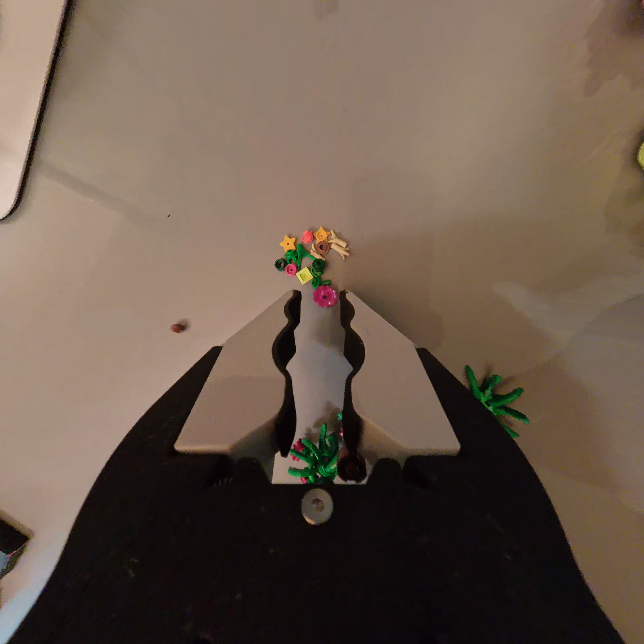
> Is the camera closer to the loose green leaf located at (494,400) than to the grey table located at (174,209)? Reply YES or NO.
YES
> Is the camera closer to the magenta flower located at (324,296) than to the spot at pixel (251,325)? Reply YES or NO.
NO
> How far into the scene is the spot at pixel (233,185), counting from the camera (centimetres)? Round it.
Estimated at 17 centimetres.
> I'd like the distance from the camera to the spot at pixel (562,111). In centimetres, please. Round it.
It's roughly 14 centimetres from the lens.
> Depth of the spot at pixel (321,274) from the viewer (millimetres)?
162 millimetres, roughly.
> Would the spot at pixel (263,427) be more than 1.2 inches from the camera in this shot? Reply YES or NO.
YES
